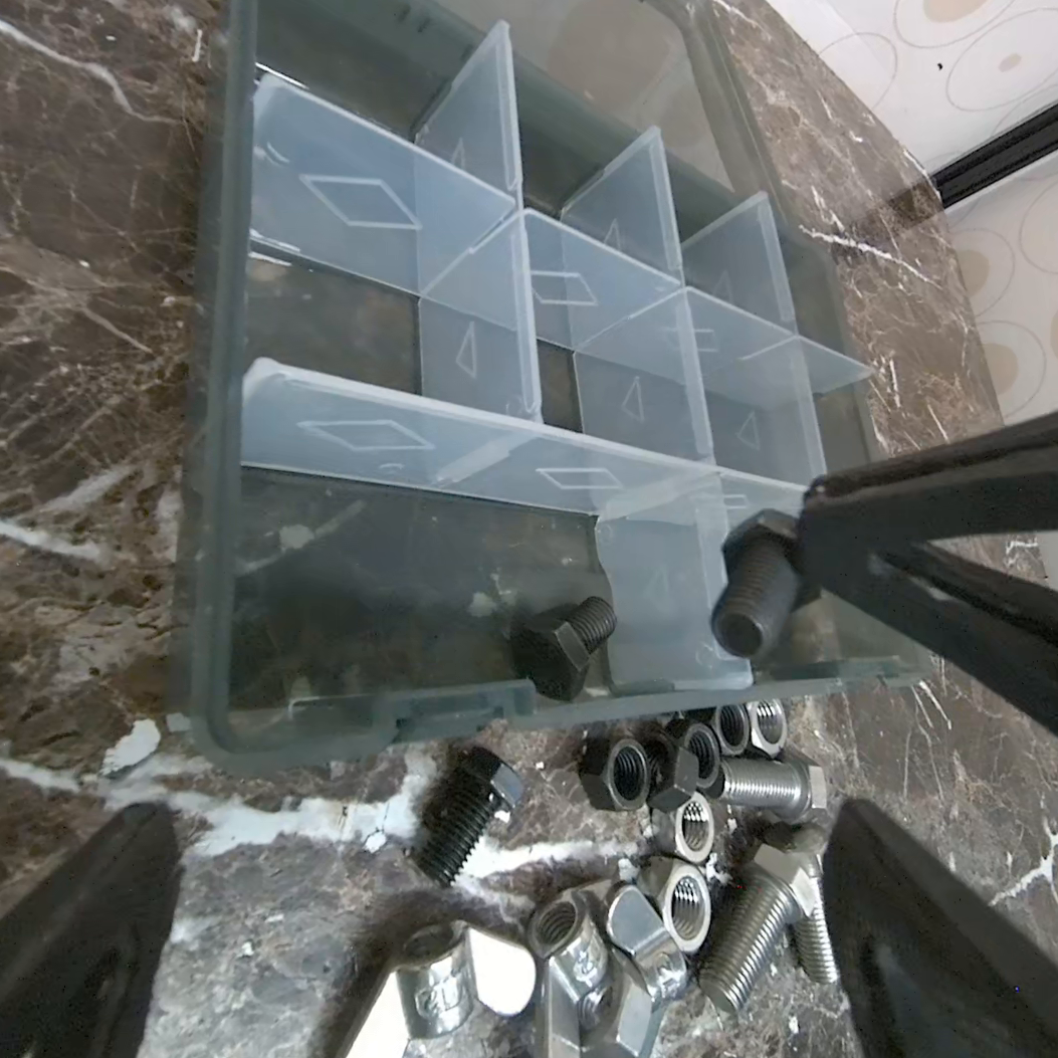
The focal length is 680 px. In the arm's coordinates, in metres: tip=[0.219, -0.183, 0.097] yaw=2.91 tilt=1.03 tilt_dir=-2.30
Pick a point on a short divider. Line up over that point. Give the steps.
Short divider: at (663, 589)
Where the gripper would land: (250, 815)
Error right in the image: about 0.116 m
Error up in the image: about 0.059 m
Image right, in the arm's axes = (cos(yaw), sin(yaw)) = (cos(2.91), sin(2.91)) = (-0.973, 0.230)
Image up, in the arm's axes = (-sin(yaw), cos(yaw)) = (-0.230, -0.973)
Move = error right * image right + error up * image up = 0.116 * (-0.973, 0.230) + 0.059 * (-0.230, -0.973) = (-0.126, -0.031) m
Target = tip + move = (0.219, -0.183) + (-0.126, -0.031) = (0.093, -0.214) m
Distance to move = sqrt((-0.126)^2 + (-0.031)^2) = 0.130 m
Lined up before moving (within 0.02 m)? 0.130 >= 0.02, so no
